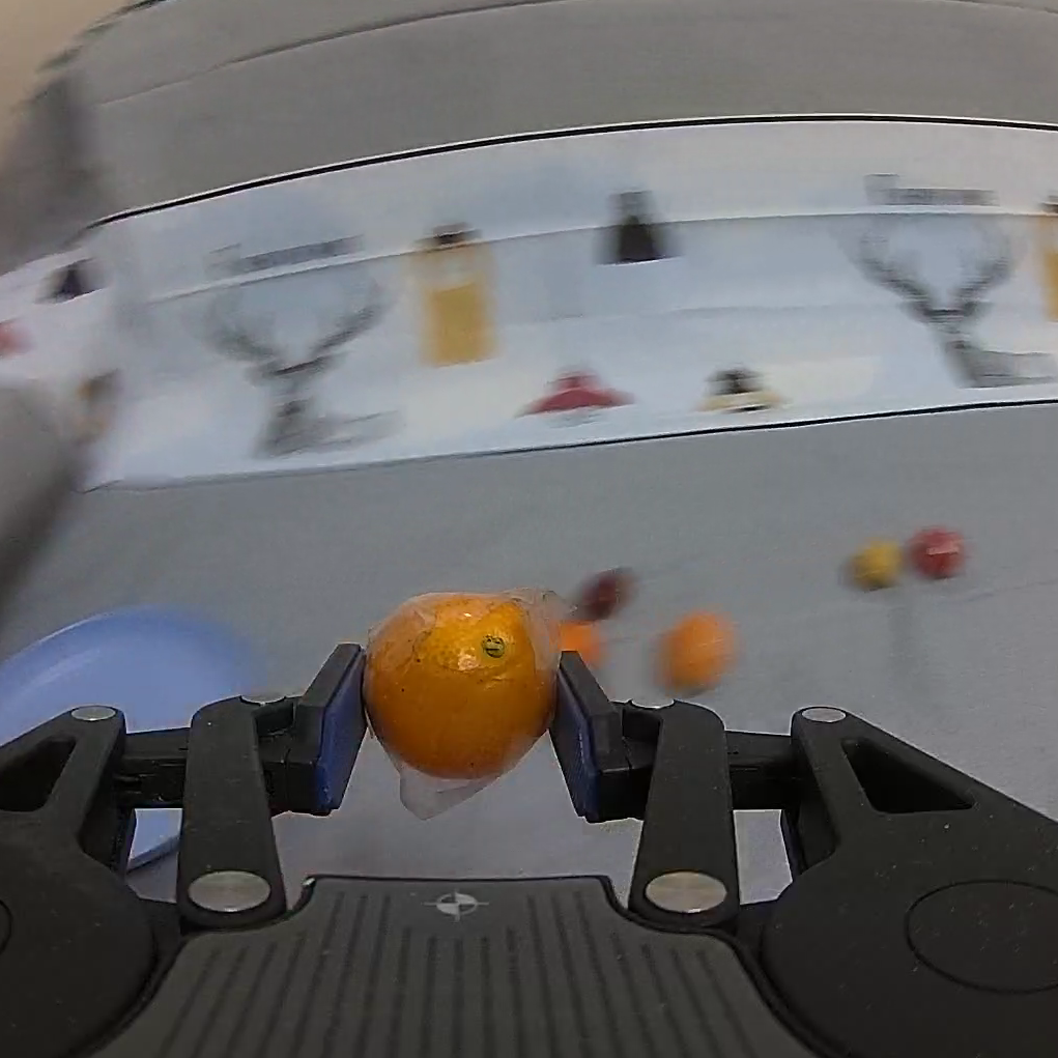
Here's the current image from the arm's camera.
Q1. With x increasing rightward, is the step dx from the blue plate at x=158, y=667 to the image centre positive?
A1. Yes

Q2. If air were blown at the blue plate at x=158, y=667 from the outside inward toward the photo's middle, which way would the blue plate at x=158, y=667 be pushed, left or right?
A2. Right

